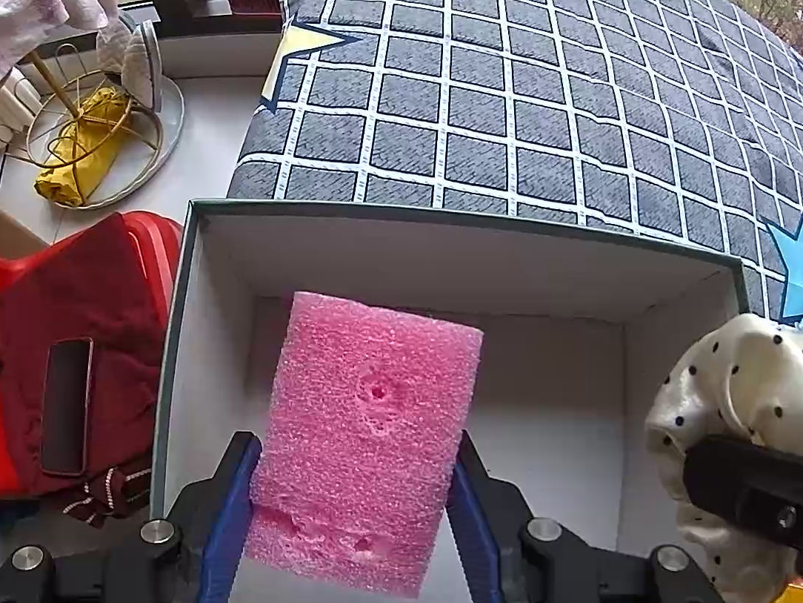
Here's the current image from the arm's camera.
Of the pink rectangular foam sponge and the open white cardboard box, the one in front from the camera's view is the pink rectangular foam sponge.
The direct distance between the pink rectangular foam sponge located at [368, 446] and the open white cardboard box located at [464, 260] works out to 3.4 in.
Measured across, the pink rectangular foam sponge comes to 1.8 in.
